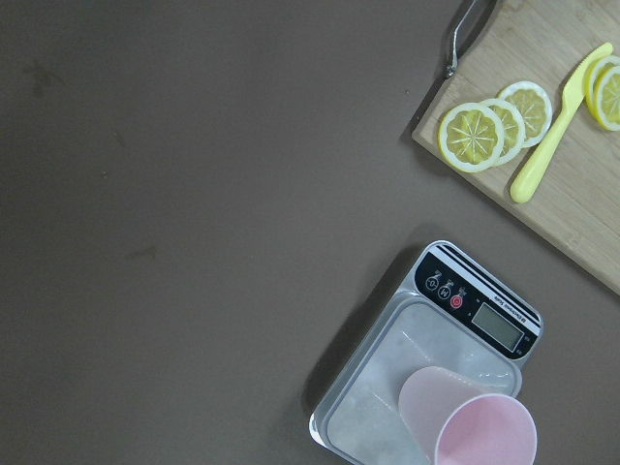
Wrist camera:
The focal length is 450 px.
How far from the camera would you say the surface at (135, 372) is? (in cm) 36.2
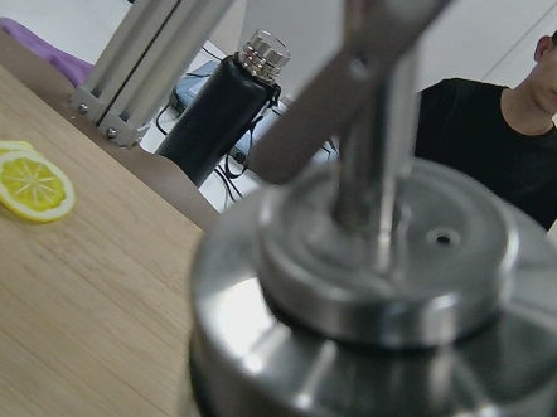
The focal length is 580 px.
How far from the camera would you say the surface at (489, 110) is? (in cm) 144.1
